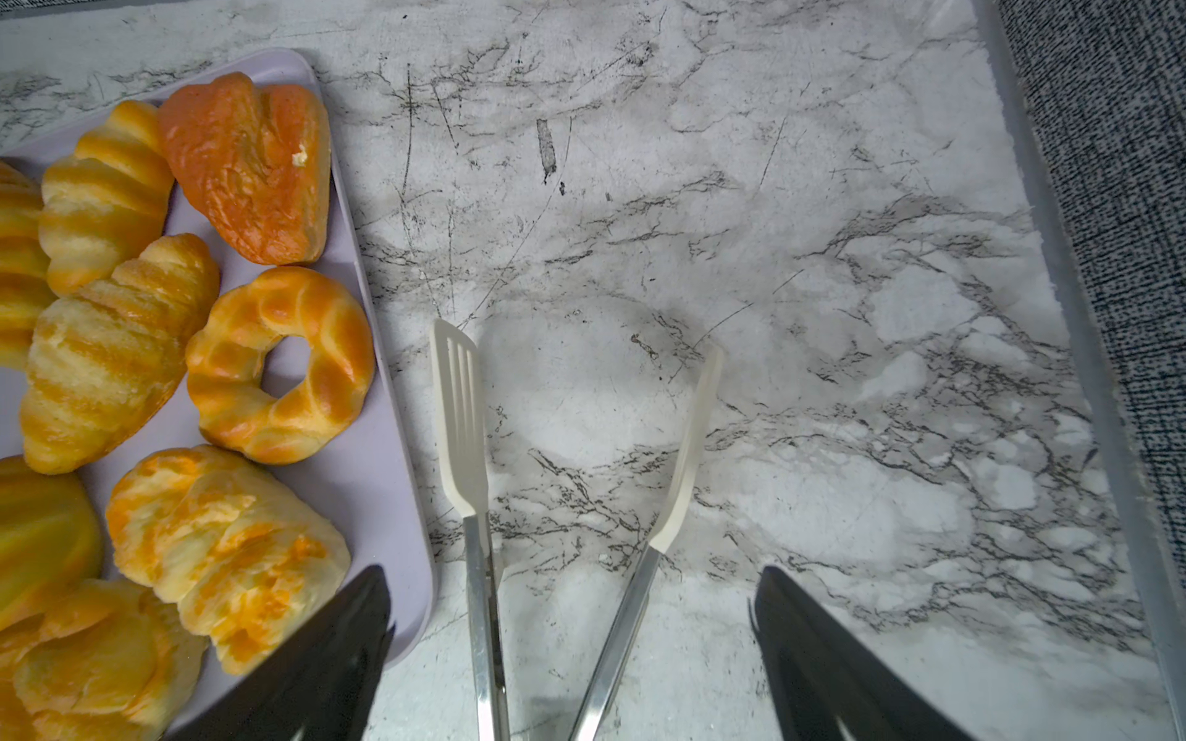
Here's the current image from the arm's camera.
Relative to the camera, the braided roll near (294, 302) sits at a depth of 234 mm.
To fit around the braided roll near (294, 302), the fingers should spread 101 mm.
